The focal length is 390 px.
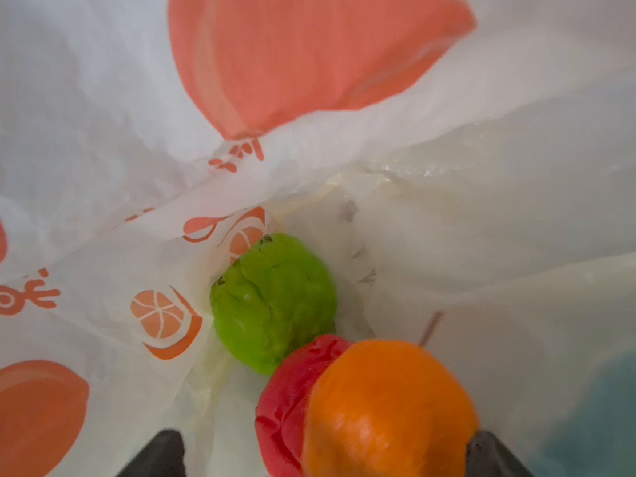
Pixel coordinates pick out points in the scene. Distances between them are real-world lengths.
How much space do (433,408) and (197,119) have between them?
93mm

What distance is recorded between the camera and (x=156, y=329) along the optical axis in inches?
7.14

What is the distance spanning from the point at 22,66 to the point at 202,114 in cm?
3.3

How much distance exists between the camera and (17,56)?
0.222ft

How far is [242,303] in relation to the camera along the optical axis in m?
0.20

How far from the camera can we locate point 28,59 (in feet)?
0.23

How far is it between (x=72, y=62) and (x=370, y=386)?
100 mm

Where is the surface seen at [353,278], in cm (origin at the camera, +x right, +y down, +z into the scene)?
(2.2, 2.2, 23.3)

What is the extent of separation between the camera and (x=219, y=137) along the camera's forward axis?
96 millimetres

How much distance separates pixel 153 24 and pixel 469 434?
0.390ft

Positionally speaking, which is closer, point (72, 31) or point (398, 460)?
point (72, 31)

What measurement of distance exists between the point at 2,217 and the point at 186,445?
0.16 meters

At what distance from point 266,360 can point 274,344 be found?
11 millimetres

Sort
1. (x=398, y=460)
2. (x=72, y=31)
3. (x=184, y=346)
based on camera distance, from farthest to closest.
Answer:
(x=184, y=346), (x=398, y=460), (x=72, y=31)

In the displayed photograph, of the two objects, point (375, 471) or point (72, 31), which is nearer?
point (72, 31)

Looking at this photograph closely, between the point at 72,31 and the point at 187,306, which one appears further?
the point at 187,306

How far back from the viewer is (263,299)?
20.1cm

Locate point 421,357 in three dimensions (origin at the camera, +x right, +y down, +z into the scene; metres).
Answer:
(0.031, 0.033, 0.115)

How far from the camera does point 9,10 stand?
0.06 meters

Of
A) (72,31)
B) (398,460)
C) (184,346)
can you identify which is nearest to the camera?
(72,31)

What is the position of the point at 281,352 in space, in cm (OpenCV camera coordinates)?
(-1.9, 5.5, 20.1)

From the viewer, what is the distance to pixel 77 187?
3.53 inches

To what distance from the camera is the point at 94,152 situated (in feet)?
0.28
